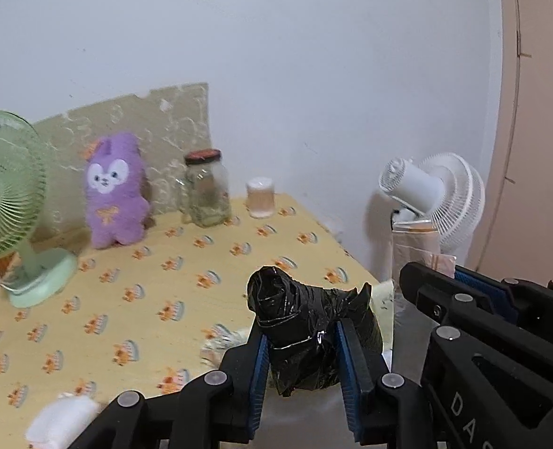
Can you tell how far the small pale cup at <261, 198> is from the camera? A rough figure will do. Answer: 23 in
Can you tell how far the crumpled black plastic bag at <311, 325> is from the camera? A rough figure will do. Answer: 4 in
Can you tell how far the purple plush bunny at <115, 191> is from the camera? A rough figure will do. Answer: 19 in
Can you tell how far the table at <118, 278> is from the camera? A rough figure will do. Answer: 17 in
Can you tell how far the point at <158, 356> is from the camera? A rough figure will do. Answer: 11 in
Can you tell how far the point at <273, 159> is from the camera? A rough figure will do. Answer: 27 in
